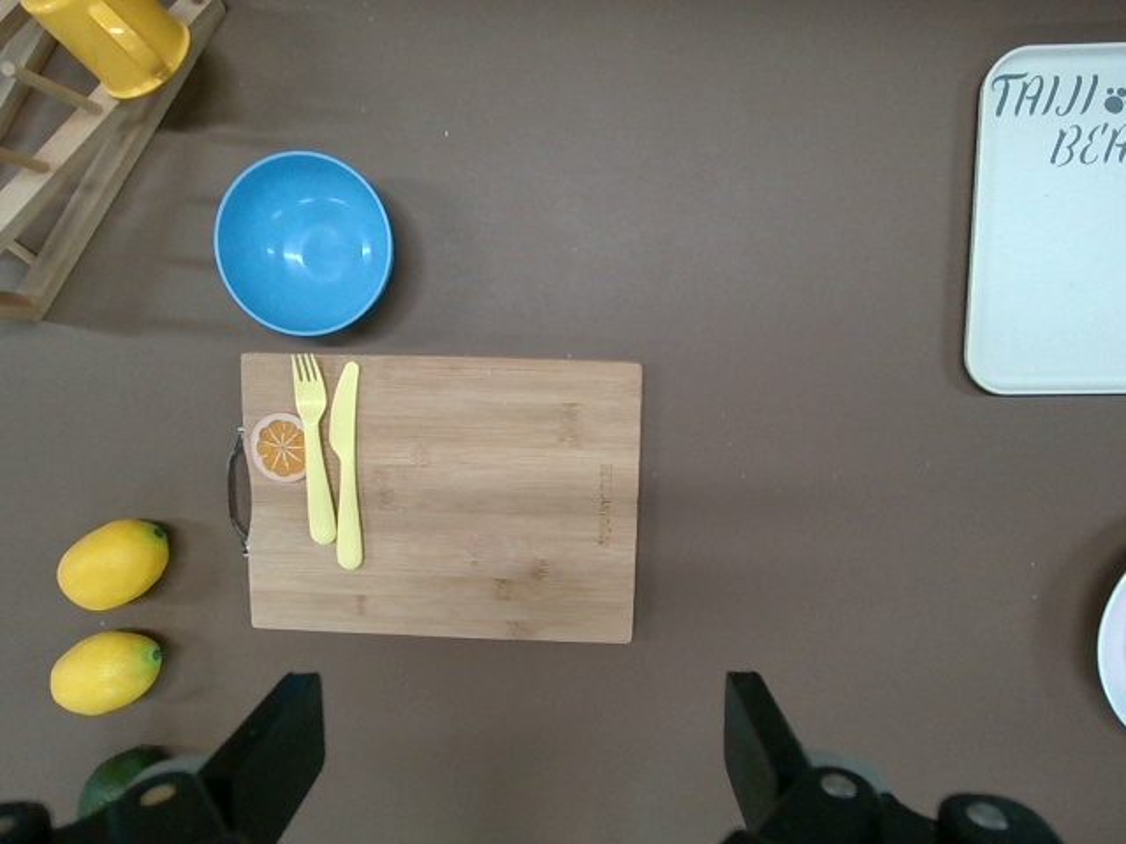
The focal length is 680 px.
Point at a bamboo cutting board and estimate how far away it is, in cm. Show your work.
Position in the image: (498, 465)
Edges: (253, 489), (636, 503)
Apparent size = √((636 − 253)² + (503 − 489)²) = 383 px
True size ≈ 31.6 cm
Depth = focal length × true size ÷ apparent size = 680 × 31.6 ÷ 383 = 56.1 cm
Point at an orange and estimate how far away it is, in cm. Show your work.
Position in the image: (278, 431)
Edges: (277, 414), (277, 479)
Apparent size = 479 − 414 = 65 px
True size ≈ 5.4 cm
Depth = focal length × true size ÷ apparent size = 680 × 5.4 ÷ 65 = 56.5 cm
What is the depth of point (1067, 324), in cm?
54.0
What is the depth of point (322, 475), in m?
0.553
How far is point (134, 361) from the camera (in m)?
0.562
